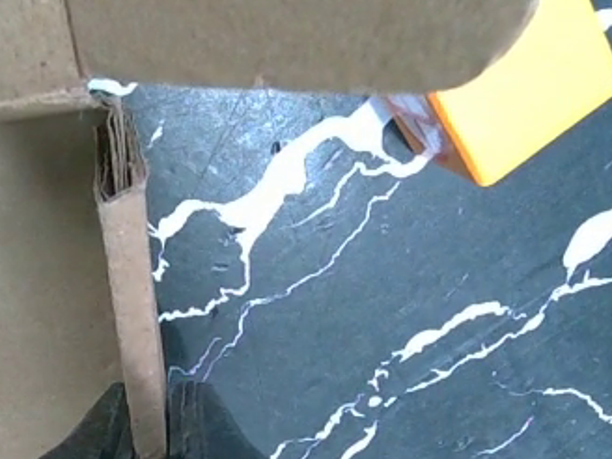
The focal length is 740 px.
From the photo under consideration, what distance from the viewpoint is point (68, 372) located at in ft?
0.492

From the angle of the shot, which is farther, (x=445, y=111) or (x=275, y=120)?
(x=275, y=120)

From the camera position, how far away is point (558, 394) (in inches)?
7.41

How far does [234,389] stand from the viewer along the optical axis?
6.40 inches

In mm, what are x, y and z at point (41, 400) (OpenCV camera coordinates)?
(-57, 37, 150)

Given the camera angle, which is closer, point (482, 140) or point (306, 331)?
point (482, 140)

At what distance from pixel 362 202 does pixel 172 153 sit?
4.1cm

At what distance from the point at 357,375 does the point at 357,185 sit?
4.5 centimetres

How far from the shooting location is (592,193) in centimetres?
17.2

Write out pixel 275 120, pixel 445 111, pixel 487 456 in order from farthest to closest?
pixel 487 456, pixel 275 120, pixel 445 111

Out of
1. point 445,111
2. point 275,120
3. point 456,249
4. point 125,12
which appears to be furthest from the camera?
point 456,249

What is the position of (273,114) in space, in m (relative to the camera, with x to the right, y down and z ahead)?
(-0.007, -0.022, 0.146)

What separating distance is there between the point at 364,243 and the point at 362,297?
13 mm

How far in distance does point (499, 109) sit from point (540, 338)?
0.074 m

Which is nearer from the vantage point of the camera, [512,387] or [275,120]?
[275,120]

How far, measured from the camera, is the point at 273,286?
0.516 feet

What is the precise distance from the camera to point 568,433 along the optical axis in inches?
7.60

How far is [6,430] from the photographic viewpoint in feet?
0.492

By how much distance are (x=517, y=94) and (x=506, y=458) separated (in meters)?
0.103

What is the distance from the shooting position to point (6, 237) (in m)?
0.137

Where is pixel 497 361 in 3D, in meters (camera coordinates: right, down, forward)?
(0.045, 0.032, 0.180)

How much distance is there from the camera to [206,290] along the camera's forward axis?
0.153 meters

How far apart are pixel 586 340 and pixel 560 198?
0.125 feet
